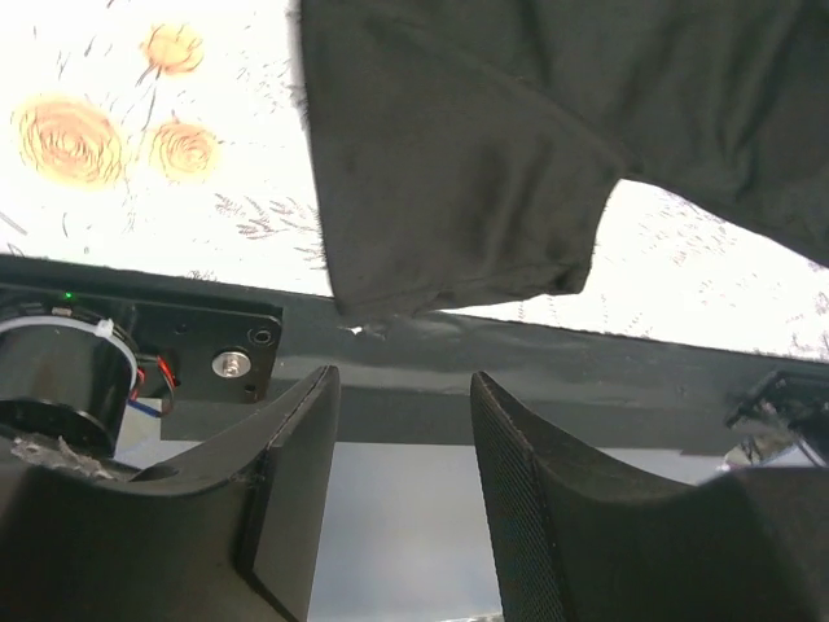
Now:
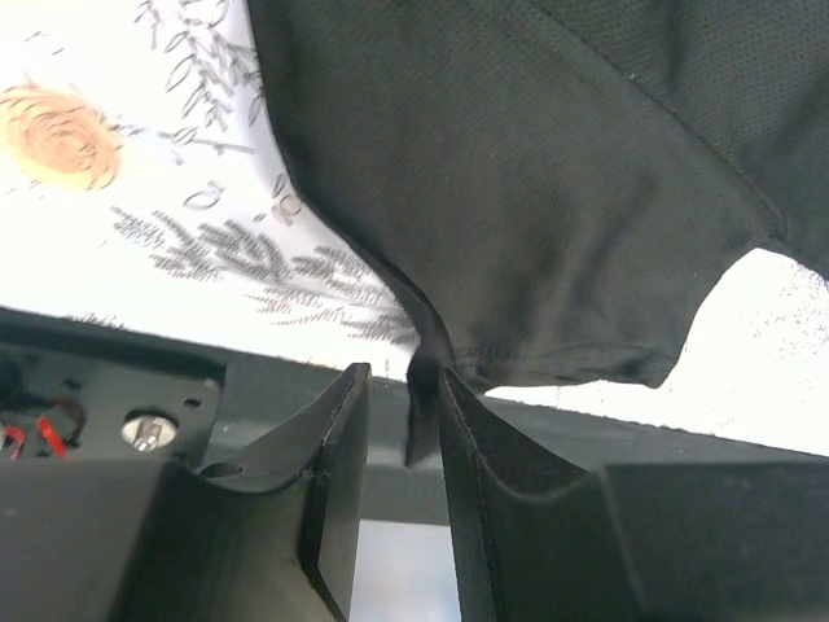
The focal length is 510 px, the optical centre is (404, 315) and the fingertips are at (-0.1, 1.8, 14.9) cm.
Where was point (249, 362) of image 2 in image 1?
[299, 303]
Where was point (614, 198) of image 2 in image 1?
[526, 155]
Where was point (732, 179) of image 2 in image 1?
[597, 135]
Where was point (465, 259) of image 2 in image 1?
[437, 207]
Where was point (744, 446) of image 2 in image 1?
[674, 347]
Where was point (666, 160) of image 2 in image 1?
[553, 127]
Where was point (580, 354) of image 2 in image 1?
[523, 273]
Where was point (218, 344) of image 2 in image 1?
[278, 288]
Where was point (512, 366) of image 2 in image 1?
[475, 286]
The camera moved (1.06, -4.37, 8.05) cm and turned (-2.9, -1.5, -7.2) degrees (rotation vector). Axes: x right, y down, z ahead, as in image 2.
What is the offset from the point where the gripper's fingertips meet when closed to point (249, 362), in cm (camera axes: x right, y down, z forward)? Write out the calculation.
In image 1: (299, 303)
Lens distortion: small
With the camera's turn undone = (299, 303) rotated by (2.9, 1.5, 7.2) degrees = (316, 265)
Disparity in y = 265 - 362 = -97 px
Pixels from centre = 265 - 315 = -50 px
Depth = (focal length * move down - pixels from centre * move ahead) / disparity = (510 * (-4.37) - (-50) * 8.05) / (-97) = (-2228.7 - (-402.5)) / (-97) = -1826.2 / (-97) = 18.8 cm
Right of the camera = (x - centre x) * depth / focal length = (249 - 404) * 18.8 / 510 = -5.7 cm
Down from the camera = (y - centre y) * depth / focal length = (362 - 315) * 18.8 / 510 = 1.7 cm
Offset = (right, down, depth) - fingertips = (-5.7, 1.7, 18.8) - (-0.1, 1.8, 14.9) = (-5.6, -0.1, 3.9) cm
Between the fingers? no
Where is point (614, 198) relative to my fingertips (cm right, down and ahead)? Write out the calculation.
In image 1: (526, 155)
Lens distortion: small
With the camera's turn undone = (526, 155) rotated by (2.9, 1.5, 7.2) degrees = (564, 143)
Disparity in y = 143 - 198 = -55 px
Pixels from centre = 143 - 315 = -172 px
Depth = (focal length * move down - pixels from centre * move ahead) / disparity = (510 * (-4.37) - (-172) * 8.05) / (-55) = (-2228.7 - (-1384.6)) / (-55) = -844.1 / (-55) = 15.3 cm
Right of the camera = (x - centre x) * depth / focal length = (614 - 404) * 15.3 / 510 = 6.3 cm
Down from the camera = (y - centre y) * depth / focal length = (198 - 315) * 15.3 / 510 = -3.5 cm
Offset = (right, down, depth) - fingertips = (6.3, -3.5, 15.3) - (-0.1, 1.8, 14.9) = (6.4, -5.3, 0.4) cm
Between the fingers? no
